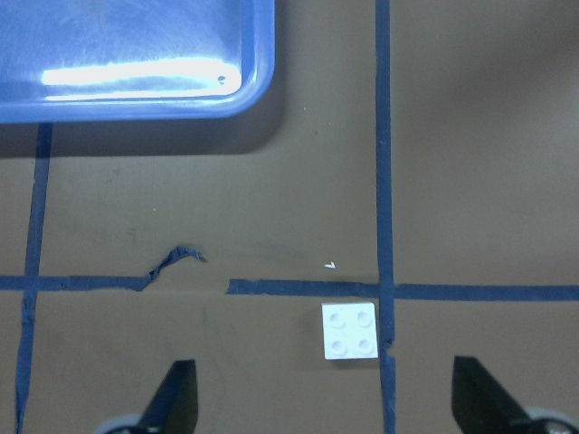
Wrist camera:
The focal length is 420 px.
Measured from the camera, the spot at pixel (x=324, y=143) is 0.289 meters away.
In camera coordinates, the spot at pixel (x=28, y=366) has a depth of 0.274 meters.
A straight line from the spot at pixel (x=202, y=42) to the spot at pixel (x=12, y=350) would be 0.246 meters long.
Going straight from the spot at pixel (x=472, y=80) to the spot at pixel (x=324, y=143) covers 0.113 meters.
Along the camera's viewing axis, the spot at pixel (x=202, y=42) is 0.302 meters out.
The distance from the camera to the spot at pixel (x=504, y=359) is 0.265 meters.
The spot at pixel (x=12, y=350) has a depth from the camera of 0.276 meters.
